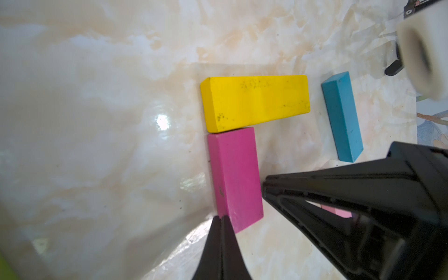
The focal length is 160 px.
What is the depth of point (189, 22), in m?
0.095
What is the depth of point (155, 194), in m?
0.087
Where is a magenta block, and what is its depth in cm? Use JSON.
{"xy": [233, 179], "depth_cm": 9.5}
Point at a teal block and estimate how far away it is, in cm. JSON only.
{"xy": [342, 118], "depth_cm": 16.2}
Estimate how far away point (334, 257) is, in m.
0.094
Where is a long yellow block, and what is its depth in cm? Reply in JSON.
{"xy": [254, 102], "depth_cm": 10.1}
